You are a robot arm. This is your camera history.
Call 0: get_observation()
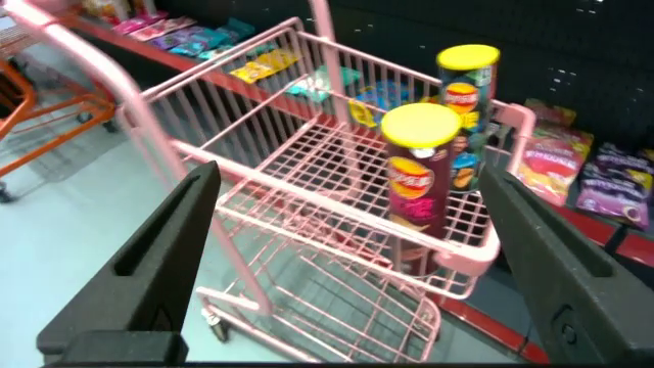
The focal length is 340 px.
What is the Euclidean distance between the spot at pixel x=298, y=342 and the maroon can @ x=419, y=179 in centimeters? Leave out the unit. 82.0
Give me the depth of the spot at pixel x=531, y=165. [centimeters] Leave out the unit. 69.0
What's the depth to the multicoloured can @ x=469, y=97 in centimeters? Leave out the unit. 42.1
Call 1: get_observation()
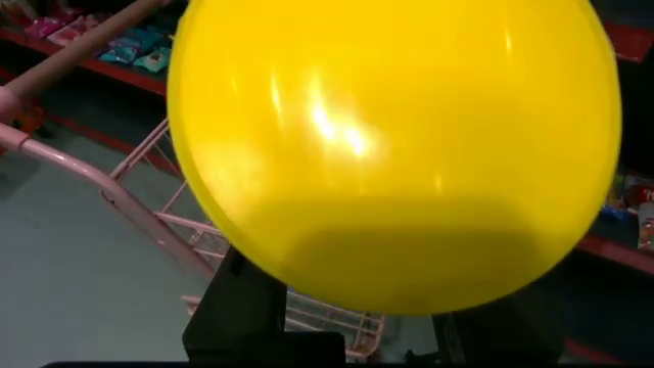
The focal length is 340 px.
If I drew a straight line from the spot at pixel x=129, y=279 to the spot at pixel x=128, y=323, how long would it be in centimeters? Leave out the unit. 15.9
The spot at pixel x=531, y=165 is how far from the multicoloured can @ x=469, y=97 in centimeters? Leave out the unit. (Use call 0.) 36.9
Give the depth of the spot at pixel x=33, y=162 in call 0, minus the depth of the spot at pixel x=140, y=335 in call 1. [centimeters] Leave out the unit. 48.1
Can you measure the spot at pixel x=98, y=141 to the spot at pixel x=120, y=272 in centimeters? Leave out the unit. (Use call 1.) 84.7
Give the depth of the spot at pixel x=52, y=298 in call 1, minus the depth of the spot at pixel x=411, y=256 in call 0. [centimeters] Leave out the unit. 83.0
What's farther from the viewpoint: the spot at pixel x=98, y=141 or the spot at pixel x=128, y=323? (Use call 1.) spot at pixel x=98, y=141
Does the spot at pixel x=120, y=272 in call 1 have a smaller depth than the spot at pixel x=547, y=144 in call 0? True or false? False.
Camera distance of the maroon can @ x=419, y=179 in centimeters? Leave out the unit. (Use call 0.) 30.2
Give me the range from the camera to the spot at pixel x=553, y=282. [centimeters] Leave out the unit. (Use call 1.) 108.3
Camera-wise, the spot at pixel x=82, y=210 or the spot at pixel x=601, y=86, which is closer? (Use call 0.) spot at pixel x=601, y=86
